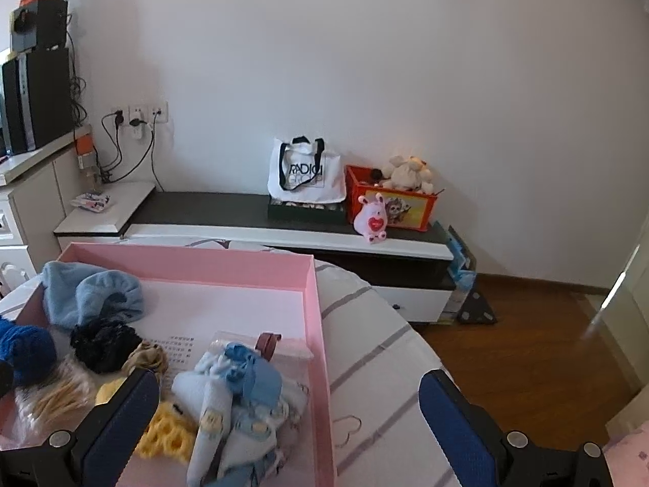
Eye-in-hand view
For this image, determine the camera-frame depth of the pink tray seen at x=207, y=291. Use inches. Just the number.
13.4
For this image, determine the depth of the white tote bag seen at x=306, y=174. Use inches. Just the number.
43.9
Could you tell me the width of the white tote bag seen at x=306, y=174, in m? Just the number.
0.280
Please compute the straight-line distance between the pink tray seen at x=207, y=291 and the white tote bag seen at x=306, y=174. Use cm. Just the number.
89.2
